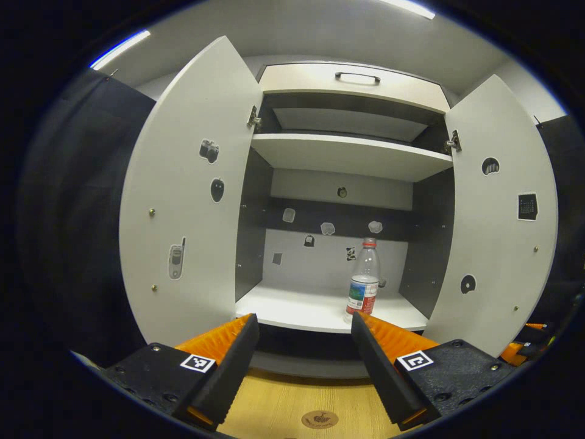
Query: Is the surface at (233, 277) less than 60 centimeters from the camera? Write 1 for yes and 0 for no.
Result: 1
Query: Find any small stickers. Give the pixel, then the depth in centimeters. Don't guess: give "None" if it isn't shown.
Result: (328, 228), 64.7 centimeters
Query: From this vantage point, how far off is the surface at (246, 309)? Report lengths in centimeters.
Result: Close to 42.1 centimeters.
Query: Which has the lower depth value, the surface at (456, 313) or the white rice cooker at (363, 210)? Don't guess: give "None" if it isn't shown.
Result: None
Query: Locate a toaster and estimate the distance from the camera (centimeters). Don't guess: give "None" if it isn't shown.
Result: None
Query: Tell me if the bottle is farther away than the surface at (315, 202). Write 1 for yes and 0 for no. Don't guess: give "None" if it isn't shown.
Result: 0
